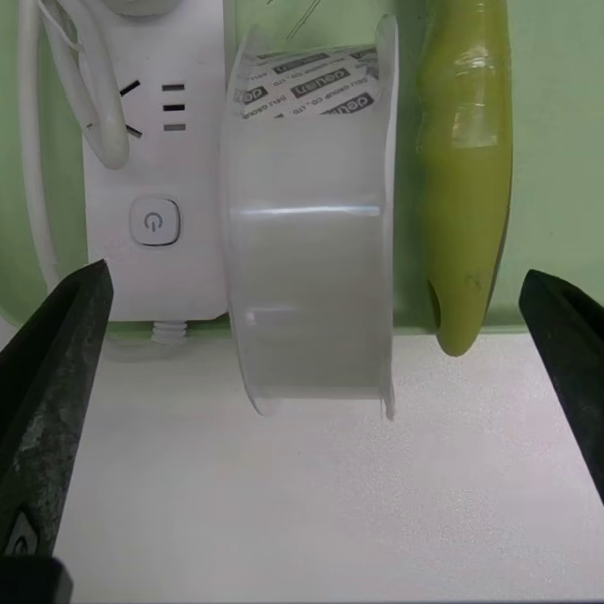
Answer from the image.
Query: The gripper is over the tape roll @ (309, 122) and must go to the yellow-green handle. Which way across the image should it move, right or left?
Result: Right.
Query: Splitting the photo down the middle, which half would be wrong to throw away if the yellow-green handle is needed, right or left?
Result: Right.
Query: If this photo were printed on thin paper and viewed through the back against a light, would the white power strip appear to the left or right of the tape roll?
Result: Right.
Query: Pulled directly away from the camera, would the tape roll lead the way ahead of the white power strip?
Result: No.
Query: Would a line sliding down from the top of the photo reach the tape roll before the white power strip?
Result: Yes.
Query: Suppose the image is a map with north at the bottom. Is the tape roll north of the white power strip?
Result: No.
